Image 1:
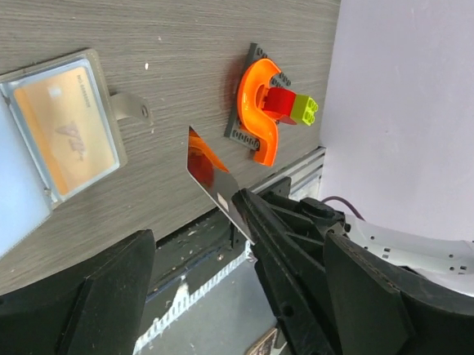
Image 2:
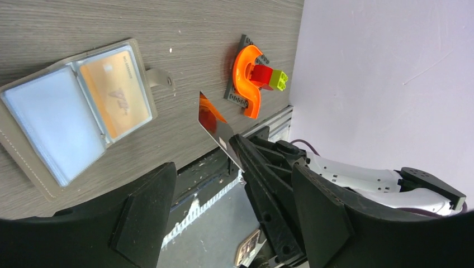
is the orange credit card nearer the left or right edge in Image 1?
Left.
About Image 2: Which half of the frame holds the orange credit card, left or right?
Left.
